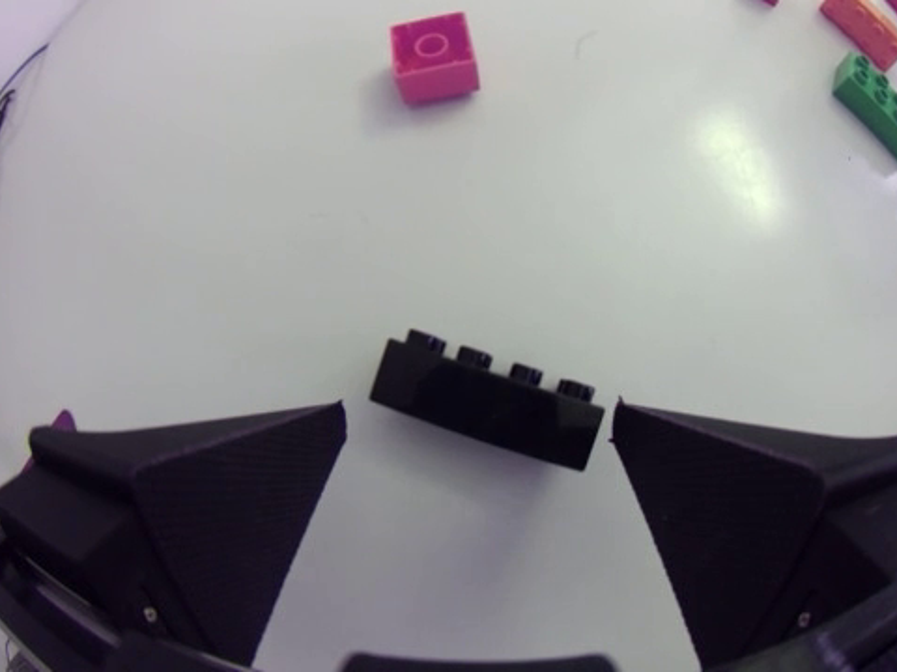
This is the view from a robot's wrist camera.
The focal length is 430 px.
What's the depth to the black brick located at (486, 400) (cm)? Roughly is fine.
Roughly 11 cm
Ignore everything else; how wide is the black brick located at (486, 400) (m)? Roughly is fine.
Roughly 0.02 m
